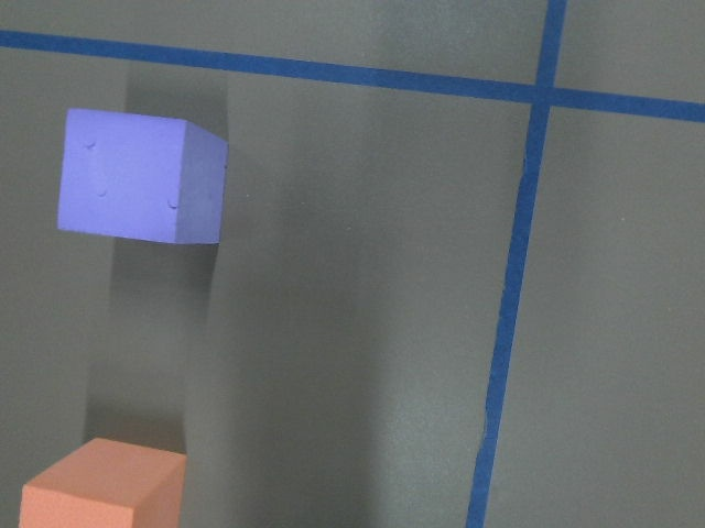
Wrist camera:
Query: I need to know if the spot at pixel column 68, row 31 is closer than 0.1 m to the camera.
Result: no
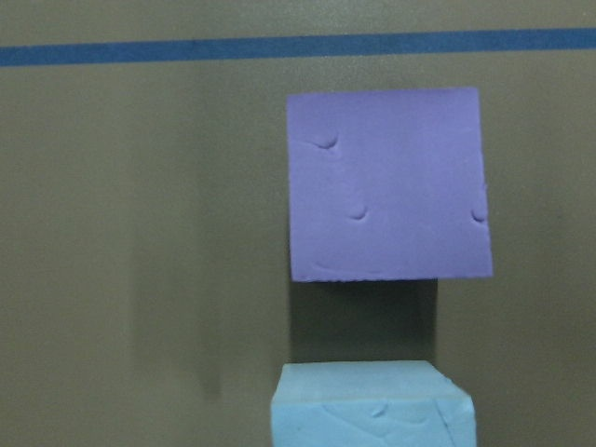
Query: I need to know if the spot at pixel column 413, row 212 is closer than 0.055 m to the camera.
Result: no
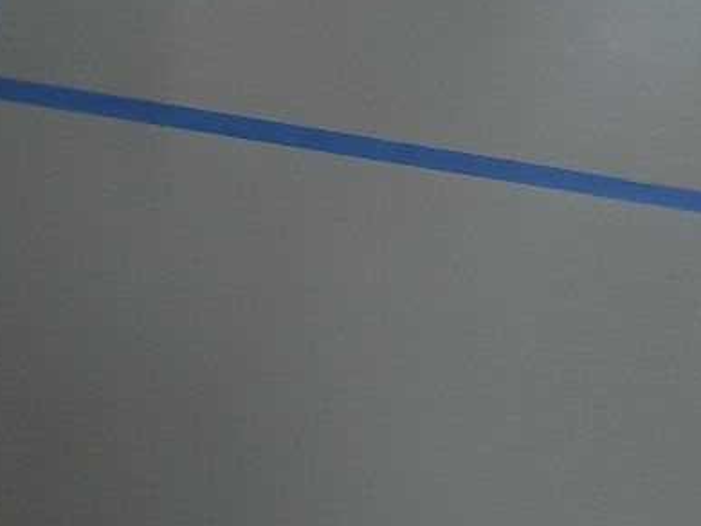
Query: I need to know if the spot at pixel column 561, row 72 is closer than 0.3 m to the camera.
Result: no
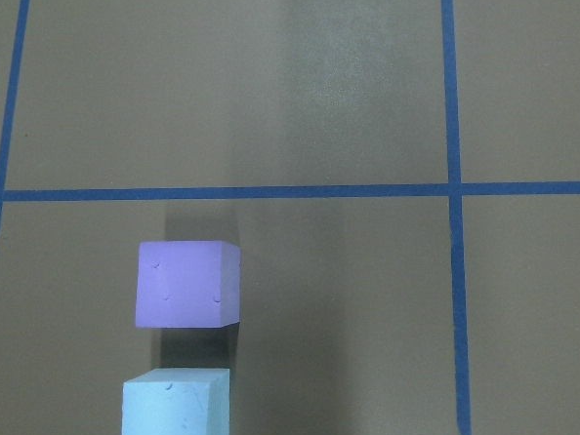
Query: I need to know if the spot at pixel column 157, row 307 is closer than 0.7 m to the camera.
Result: yes
